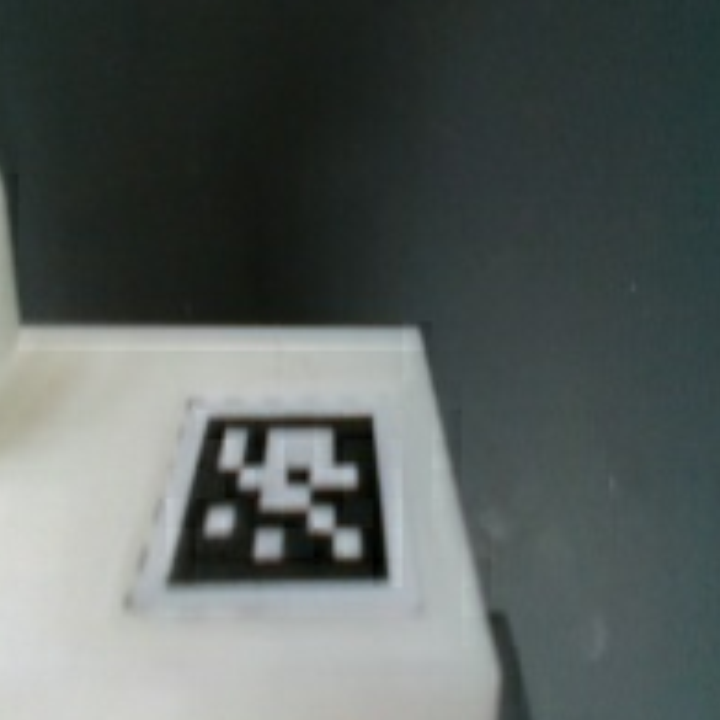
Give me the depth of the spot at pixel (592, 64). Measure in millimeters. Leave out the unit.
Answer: 125
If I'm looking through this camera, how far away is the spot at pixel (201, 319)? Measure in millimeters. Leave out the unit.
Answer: 135
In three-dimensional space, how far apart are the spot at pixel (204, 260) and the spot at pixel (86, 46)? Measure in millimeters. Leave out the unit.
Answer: 35
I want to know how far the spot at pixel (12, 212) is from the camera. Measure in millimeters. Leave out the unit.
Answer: 129
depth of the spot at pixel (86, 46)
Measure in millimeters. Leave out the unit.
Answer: 122
